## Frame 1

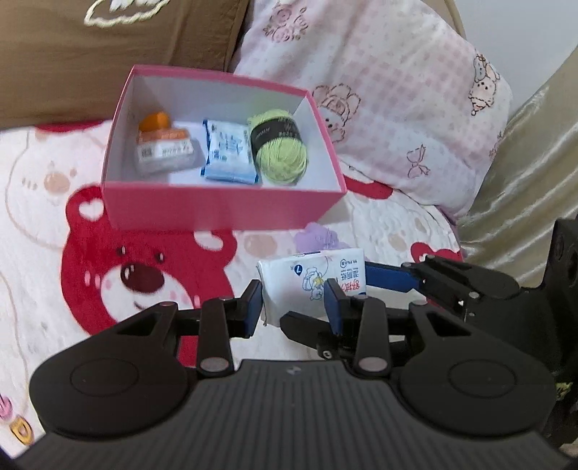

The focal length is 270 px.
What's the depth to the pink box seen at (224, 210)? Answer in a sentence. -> In this image, the depth of the pink box seen at (224, 210) is roughly 302 mm.
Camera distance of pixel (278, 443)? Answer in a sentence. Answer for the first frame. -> Seen from the camera, pixel (278, 443) lies at a depth of 38 mm.
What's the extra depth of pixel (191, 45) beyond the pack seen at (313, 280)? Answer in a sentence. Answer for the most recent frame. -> From the camera, pixel (191, 45) is more distant than the pack seen at (313, 280) by 159 mm.
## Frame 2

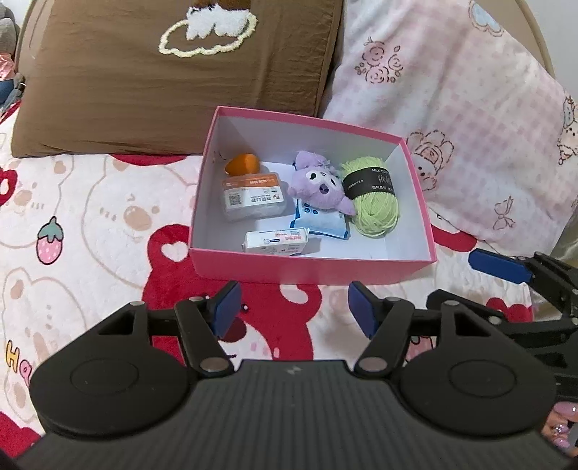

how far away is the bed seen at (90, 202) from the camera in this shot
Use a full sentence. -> The distance from the camera to the bed seen at (90, 202) comes out to 338 mm.
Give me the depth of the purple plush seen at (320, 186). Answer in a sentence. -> The z-distance from the camera to the purple plush seen at (320, 186) is 363 mm.
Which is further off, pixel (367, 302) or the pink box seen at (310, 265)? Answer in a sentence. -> For pixel (367, 302) versus the pink box seen at (310, 265), the deeper object is the pink box seen at (310, 265).
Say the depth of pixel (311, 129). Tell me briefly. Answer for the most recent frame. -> The camera is separated from pixel (311, 129) by 371 mm.
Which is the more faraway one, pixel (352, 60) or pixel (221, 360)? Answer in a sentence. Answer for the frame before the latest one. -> Looking at pixel (352, 60) and pixel (221, 360), the one further back is pixel (352, 60).
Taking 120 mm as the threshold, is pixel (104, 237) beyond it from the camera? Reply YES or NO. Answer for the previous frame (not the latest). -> YES.
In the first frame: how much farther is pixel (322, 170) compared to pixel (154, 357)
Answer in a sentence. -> Pixel (322, 170) sits deeper in the scene than pixel (154, 357), by 326 mm.
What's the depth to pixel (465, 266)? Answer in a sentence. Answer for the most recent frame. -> Judging by eye, pixel (465, 266) is 424 mm from the camera.
